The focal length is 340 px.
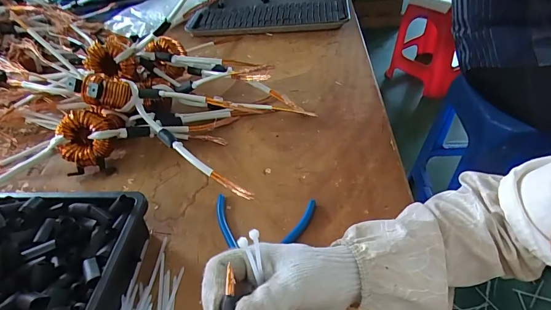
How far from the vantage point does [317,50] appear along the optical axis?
73.4 centimetres

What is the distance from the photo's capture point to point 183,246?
423 mm

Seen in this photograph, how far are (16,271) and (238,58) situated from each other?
1.838ft

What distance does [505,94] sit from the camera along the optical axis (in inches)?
31.60

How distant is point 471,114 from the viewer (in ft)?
3.48

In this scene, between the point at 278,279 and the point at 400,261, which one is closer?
the point at 278,279

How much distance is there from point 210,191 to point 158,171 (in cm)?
9.5

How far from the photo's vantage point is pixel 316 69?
2.244 ft

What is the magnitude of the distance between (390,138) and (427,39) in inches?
72.44

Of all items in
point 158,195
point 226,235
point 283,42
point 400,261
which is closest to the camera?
point 400,261

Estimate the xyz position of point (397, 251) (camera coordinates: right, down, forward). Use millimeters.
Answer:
(107, 85, 301)

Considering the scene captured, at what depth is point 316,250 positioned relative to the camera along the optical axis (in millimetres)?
297

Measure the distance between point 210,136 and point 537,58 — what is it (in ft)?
2.40

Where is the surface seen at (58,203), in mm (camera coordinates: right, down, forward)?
(-259, 57, 410)

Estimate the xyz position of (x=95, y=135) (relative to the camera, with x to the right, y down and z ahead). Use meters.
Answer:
(-0.258, -0.029, 0.493)

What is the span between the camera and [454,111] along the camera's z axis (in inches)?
45.36

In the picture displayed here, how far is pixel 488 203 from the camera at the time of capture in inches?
13.80

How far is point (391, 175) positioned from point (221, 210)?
0.786ft

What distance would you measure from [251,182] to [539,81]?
2.328ft

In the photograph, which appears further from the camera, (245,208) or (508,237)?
(245,208)

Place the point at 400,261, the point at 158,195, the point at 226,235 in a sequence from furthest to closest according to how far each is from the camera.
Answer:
1. the point at 158,195
2. the point at 226,235
3. the point at 400,261

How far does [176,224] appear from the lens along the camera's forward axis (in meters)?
0.45

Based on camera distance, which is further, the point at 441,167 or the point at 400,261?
the point at 441,167
